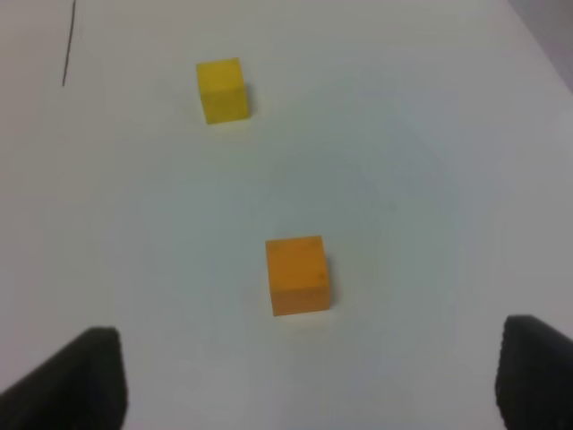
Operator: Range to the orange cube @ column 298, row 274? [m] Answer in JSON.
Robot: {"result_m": 0.359}
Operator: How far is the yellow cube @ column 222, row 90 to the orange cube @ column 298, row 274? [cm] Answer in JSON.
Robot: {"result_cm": 19.4}
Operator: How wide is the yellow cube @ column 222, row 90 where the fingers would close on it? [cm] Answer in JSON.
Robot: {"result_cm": 3.9}
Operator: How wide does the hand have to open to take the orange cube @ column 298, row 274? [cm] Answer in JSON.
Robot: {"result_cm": 3.9}
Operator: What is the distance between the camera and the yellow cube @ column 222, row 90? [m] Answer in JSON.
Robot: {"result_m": 0.468}
